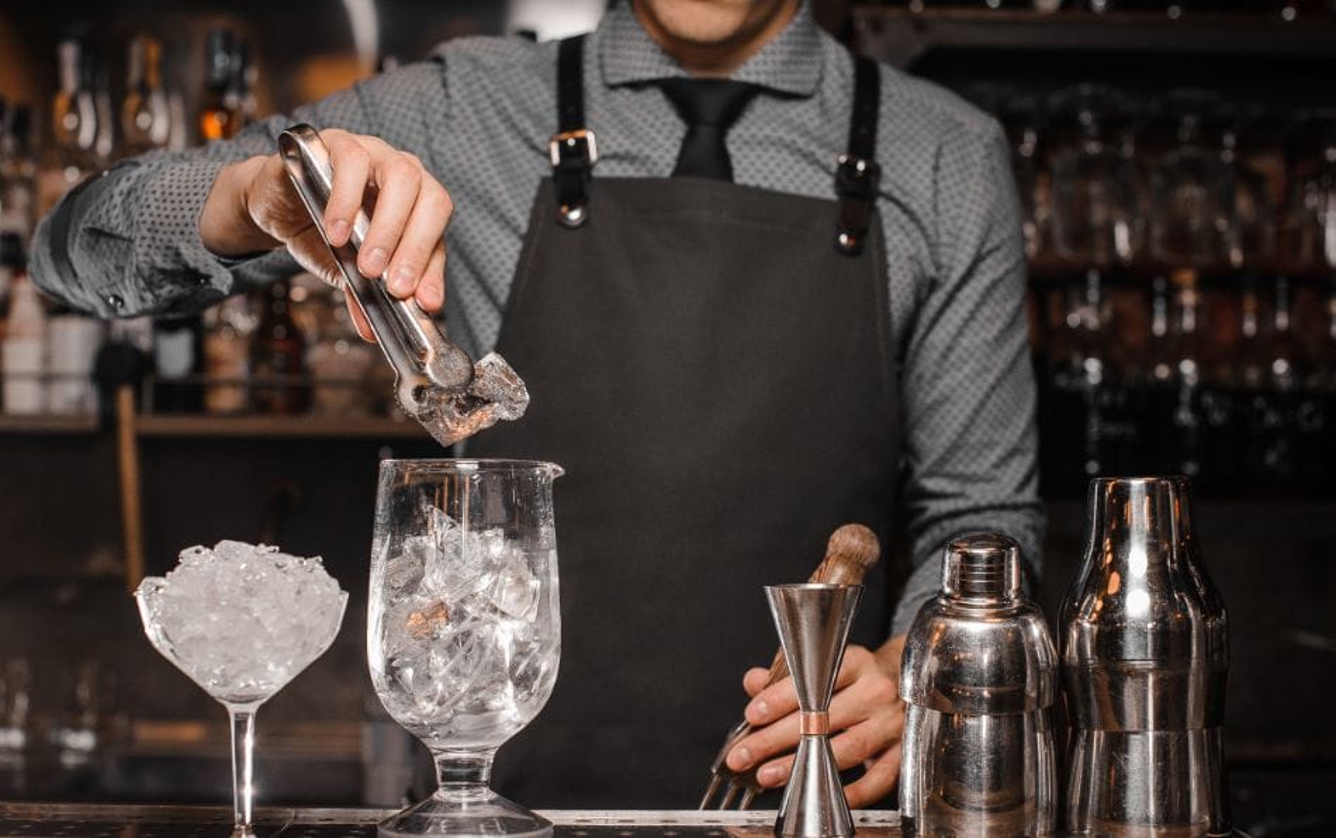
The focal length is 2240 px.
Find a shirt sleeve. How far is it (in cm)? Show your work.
Position in the image: (968, 373)
Opposite edges: (904, 630), (993, 124)
Apparent size = sqrt((993 - 904)**2 + (630 - 124)**2) = 514 px
Physical size ~ 40.3 cm
Depth = focal length * physical size / apparent size = 2240 * 40.3 / 514 = 175.6 cm
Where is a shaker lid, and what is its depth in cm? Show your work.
Position in the image: (980, 637)
Opposite edges: (976, 714), (985, 533)
Apparent size = sqrt((985 - 976)**2 + (714 - 533)**2) = 181 px
Physical size ~ 9.9 cm
Depth = focal length * physical size / apparent size = 2240 * 9.9 / 181 = 122.5 cm
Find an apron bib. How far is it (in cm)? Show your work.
Position in the image: (688, 452)
Opposite edges: (632, 806), (862, 75)
Apparent size = sqrt((862 - 632)**2 + (806 - 75)**2) = 766 px
Physical size ~ 57.6 cm
Depth = focal length * physical size / apparent size = 2240 * 57.6 / 766 = 168.4 cm
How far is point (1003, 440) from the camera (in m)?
1.742
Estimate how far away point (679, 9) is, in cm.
172.4
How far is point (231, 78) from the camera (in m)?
2.379
